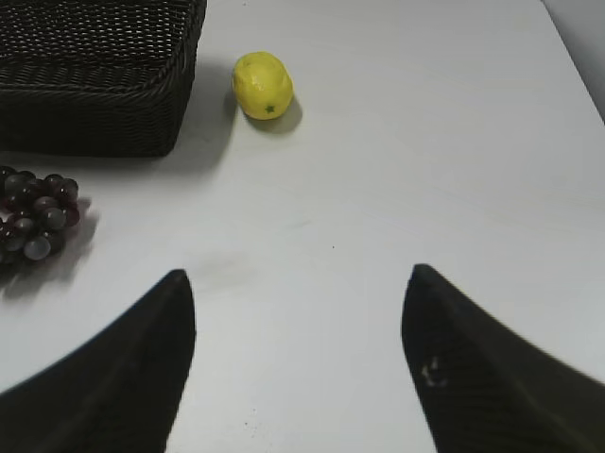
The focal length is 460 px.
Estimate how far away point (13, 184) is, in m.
0.405
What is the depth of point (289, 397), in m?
0.339
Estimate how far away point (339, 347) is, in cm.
35.7
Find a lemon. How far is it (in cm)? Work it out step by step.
Position in the image: (263, 85)
Endpoints: (251, 53), (273, 119)
Apparent size = sqrt((273 - 251)^2 + (119 - 53)^2) = 70 px
Real size: about 7.4 cm
Depth = focal length * real size / apparent size = 460 * 7.4 / 70 = 48.6 cm
